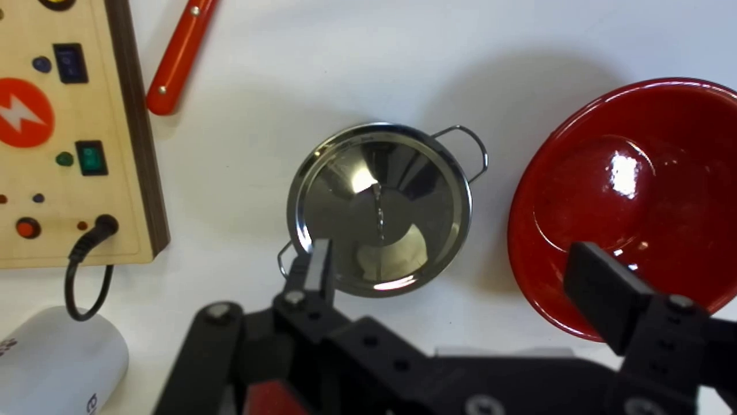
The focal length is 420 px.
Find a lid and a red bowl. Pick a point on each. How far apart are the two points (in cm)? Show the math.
Lid: pixel (380, 193), depth: about 22.8 cm
Red bowl: pixel (628, 188), depth: about 29.7 cm
Difference in the image plane: about 17.6 cm
Depth difference = 29.7 - 22.8 = 6.9 cm
Distance = sqrt(difference in the image plane^2 + depth difference^2) = sqrt(17.6^2 + 6.9^2) = 18.9 cm
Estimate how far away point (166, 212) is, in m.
0.297
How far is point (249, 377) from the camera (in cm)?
11.2
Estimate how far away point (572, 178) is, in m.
0.295
